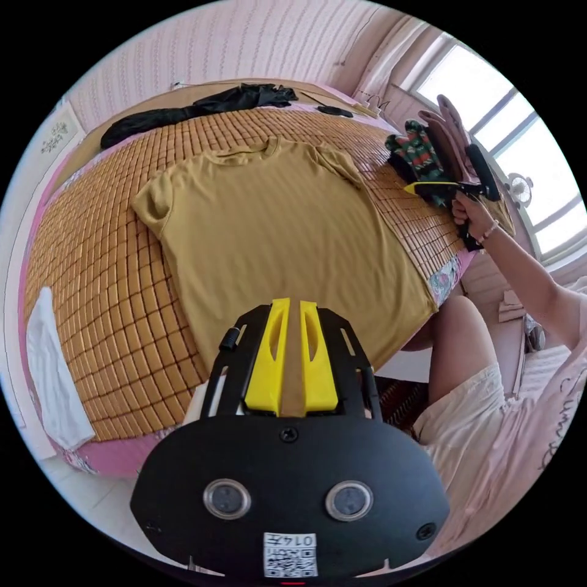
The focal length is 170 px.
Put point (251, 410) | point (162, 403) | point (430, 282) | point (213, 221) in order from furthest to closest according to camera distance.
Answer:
point (430, 282) > point (213, 221) > point (162, 403) > point (251, 410)

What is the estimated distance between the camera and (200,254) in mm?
271

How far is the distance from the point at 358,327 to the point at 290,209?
0.277 m

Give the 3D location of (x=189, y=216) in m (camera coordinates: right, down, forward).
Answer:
(-0.215, -0.165, 0.282)

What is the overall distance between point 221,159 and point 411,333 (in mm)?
645

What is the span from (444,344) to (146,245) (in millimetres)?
790

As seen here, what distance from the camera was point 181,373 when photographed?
22.3 cm

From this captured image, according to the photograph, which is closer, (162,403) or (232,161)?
(162,403)

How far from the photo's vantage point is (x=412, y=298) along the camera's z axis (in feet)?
1.210

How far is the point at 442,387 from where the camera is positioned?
0.342m

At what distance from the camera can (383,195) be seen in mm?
443

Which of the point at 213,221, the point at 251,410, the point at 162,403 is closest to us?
the point at 251,410

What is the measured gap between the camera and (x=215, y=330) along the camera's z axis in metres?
0.250

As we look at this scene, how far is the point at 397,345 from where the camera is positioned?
13.05 inches

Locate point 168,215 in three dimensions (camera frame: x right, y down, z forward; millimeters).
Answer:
(-263, -171, 269)

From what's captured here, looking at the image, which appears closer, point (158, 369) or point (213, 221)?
point (158, 369)

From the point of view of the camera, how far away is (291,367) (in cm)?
26.4

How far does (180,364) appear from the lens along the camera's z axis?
22.5 cm

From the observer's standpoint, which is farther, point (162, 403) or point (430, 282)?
point (430, 282)

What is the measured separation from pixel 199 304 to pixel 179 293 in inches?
1.64

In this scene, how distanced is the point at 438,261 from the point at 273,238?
52.6cm

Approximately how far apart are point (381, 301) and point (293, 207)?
10.77 inches

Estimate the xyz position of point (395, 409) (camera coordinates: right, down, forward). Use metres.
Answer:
(0.313, 0.353, 0.433)
